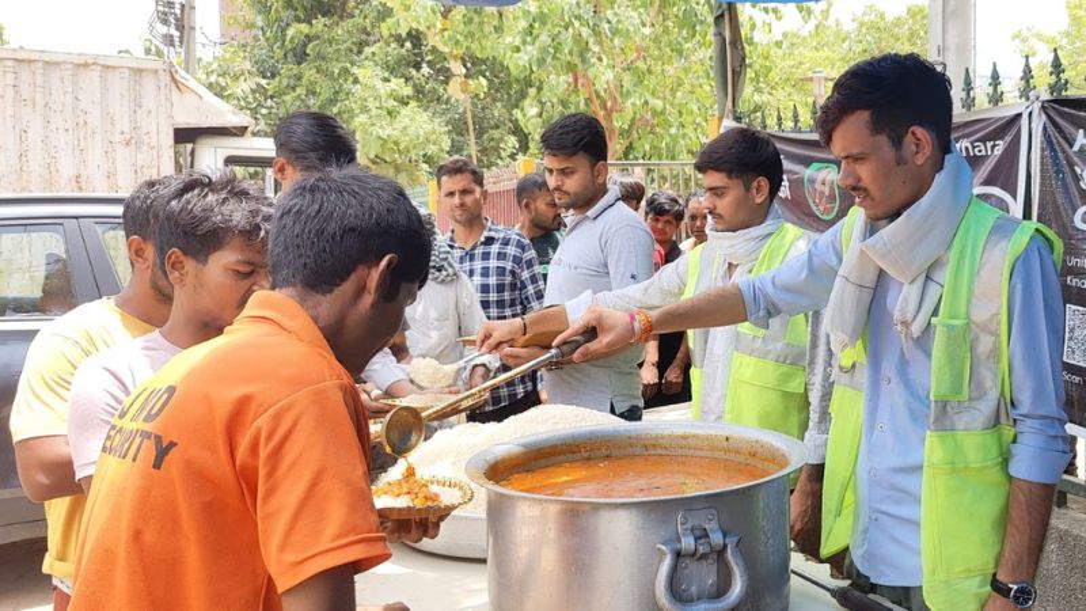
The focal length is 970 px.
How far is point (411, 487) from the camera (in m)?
1.780
